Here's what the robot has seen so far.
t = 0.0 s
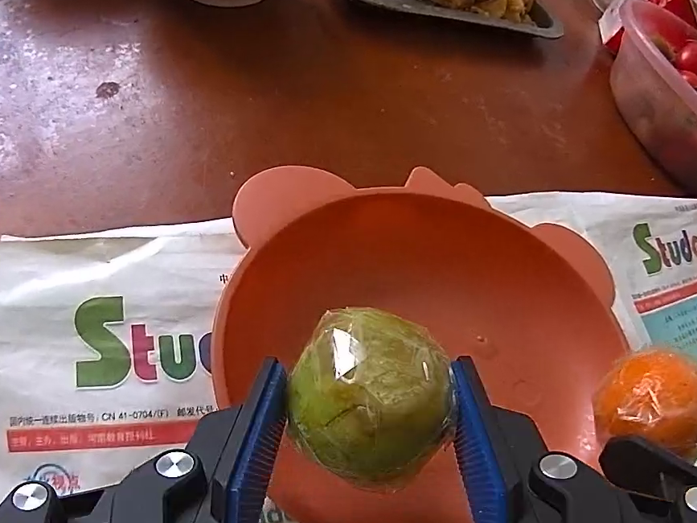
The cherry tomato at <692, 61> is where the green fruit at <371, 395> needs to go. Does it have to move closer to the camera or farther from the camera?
farther
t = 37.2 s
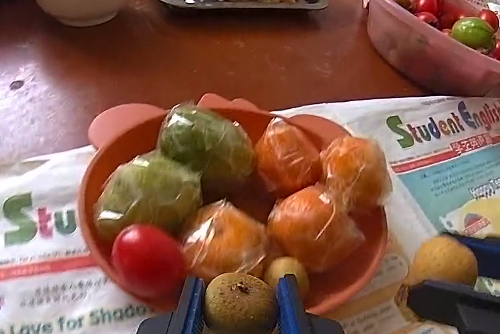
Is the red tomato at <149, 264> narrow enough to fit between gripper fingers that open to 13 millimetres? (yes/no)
no
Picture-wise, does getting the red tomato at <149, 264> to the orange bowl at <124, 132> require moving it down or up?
up
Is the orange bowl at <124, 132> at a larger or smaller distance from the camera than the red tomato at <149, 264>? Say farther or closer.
farther
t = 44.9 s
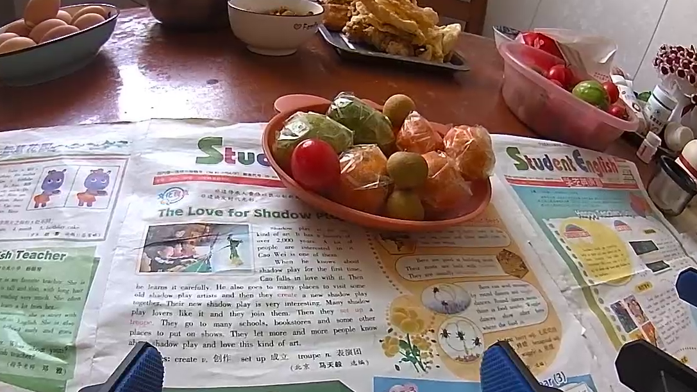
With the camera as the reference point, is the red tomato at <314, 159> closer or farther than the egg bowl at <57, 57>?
closer
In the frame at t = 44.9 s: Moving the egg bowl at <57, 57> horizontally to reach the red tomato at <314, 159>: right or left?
right
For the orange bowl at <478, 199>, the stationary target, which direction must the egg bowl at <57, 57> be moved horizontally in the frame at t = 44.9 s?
right
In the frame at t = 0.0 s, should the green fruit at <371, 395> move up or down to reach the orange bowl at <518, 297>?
up
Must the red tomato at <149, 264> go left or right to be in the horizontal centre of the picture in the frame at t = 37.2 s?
right
